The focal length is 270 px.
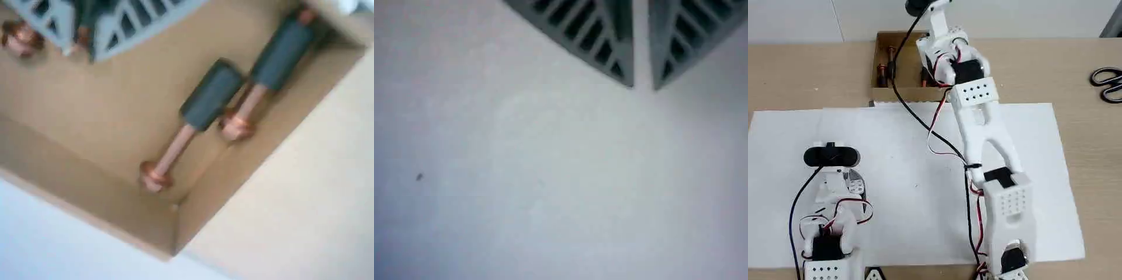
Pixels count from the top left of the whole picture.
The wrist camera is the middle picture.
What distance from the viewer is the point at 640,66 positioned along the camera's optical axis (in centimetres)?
19.4

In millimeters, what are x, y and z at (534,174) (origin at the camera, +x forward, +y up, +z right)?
(167, -24, -13)

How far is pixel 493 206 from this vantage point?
0.160 metres

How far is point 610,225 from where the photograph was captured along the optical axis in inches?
6.33

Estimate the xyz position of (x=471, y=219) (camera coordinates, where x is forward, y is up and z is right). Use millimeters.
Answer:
(158, -49, -49)

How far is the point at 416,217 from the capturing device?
157 mm

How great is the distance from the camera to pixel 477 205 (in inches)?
6.30

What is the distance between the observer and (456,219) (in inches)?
6.19

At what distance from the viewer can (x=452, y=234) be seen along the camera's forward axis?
155 mm

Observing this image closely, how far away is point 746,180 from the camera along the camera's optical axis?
0.173m
